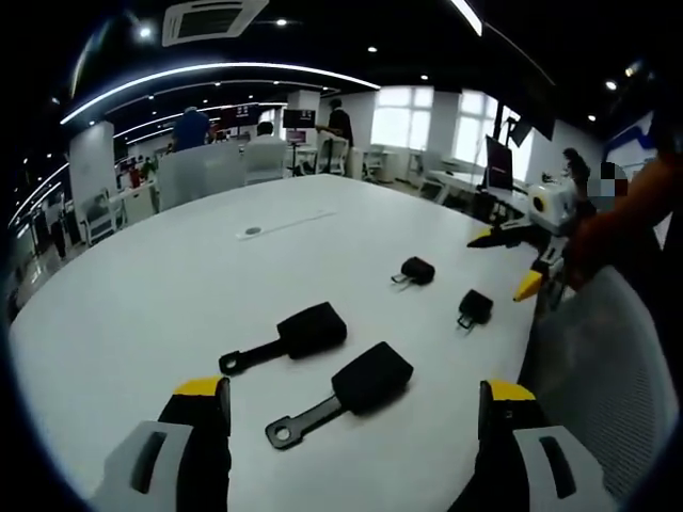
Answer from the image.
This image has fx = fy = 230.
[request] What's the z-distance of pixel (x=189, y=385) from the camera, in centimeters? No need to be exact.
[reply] The depth is 7 cm.
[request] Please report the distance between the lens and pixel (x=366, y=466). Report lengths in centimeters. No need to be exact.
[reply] It's roughly 15 cm from the lens.
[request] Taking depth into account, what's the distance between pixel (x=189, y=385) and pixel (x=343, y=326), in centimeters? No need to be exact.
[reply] Best guess: 19 cm.
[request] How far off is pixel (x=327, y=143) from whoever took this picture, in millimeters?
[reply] The camera is 2650 mm from pixel (x=327, y=143).
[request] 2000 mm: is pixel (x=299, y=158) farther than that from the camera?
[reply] yep
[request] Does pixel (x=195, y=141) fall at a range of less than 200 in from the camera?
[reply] yep
